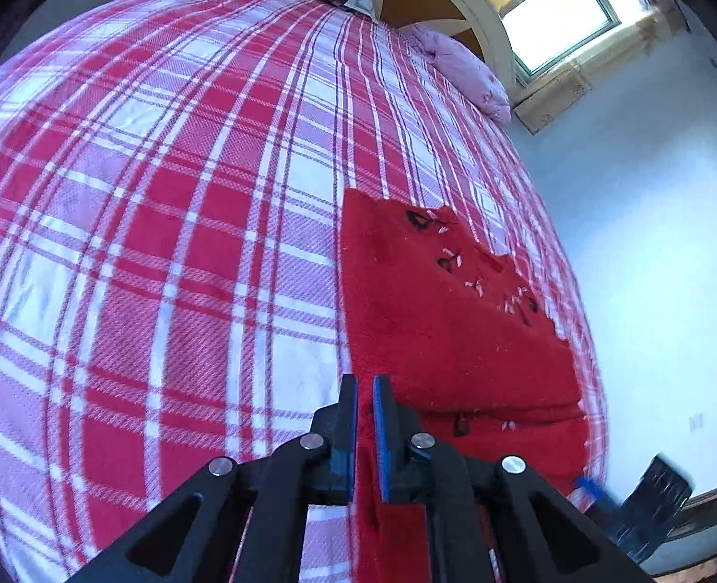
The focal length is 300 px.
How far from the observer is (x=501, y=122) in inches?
44.74

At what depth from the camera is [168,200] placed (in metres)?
0.154

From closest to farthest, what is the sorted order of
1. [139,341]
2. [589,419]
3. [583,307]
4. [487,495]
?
1. [487,495]
2. [139,341]
3. [589,419]
4. [583,307]

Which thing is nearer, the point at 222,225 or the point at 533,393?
the point at 222,225

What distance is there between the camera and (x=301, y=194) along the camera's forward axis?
8.83 inches

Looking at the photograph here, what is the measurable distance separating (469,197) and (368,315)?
336mm

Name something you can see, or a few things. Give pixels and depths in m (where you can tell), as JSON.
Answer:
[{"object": "headboard", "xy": [474, 18]}, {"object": "folded red knit sweater", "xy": [435, 321], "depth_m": 0.231}, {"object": "red-and-white checked bedspread", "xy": [166, 243], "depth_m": 0.145}]

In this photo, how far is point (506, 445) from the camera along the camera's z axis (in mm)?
233

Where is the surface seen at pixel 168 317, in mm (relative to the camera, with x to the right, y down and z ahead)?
(-100, 12, 132)

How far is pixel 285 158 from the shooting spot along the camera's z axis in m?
0.229

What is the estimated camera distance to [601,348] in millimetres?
1187

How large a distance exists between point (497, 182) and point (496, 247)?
0.925ft

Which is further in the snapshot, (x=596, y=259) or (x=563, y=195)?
(x=563, y=195)

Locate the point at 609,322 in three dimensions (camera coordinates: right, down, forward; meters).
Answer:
(1.393, 0.152, 1.183)

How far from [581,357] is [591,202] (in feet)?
5.038

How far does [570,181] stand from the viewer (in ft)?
5.223

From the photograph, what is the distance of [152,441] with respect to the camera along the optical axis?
102mm

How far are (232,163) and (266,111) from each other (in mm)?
93
